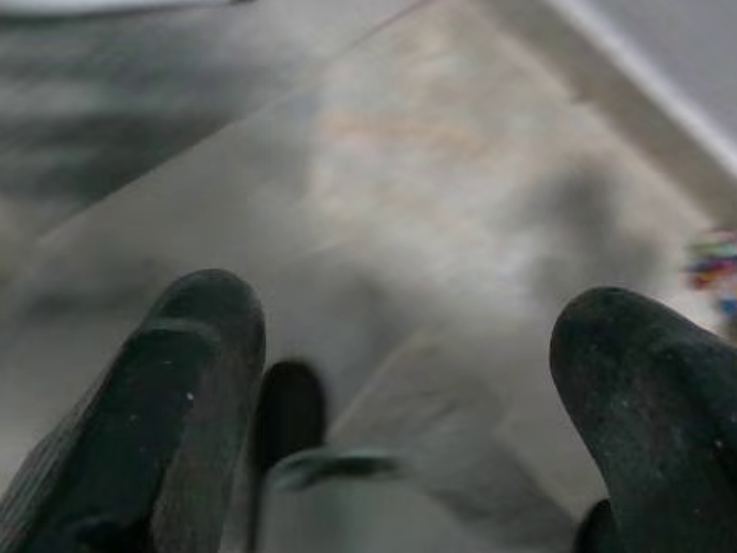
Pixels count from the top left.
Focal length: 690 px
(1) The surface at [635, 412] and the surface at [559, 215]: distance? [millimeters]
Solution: 643 millimeters.
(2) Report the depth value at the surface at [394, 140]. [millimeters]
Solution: 686 millimeters.
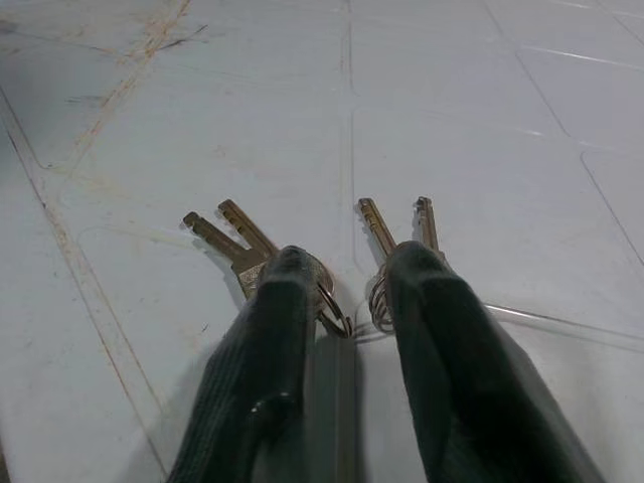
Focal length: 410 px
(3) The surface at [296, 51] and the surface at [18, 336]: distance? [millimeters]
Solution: 193 millimeters.
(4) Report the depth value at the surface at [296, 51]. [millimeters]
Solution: 232 millimeters.
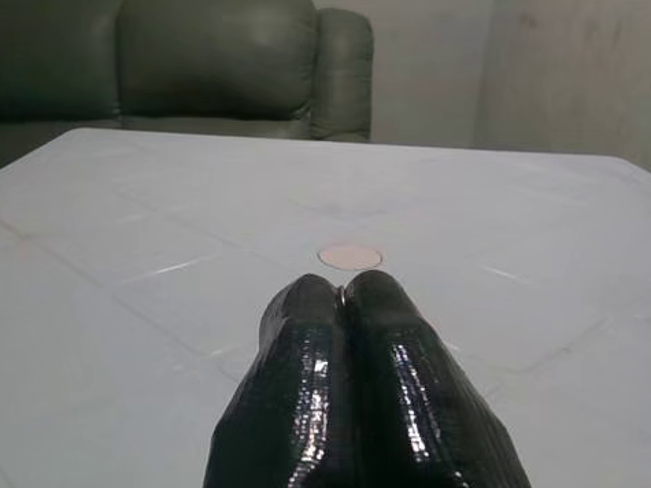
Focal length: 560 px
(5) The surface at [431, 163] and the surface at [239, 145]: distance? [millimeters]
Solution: 283 millimeters.
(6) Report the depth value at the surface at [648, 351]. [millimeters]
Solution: 332 millimeters.
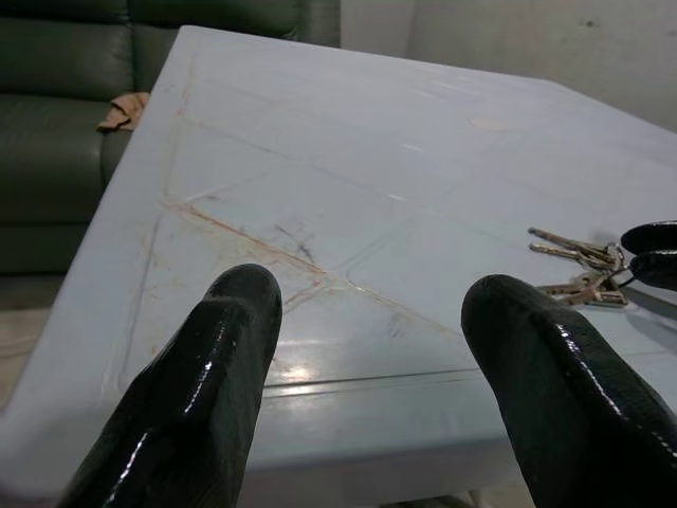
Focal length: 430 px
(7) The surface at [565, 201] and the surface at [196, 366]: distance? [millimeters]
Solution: 380 millimeters.
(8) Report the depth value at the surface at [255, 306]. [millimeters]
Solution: 86 millimeters.
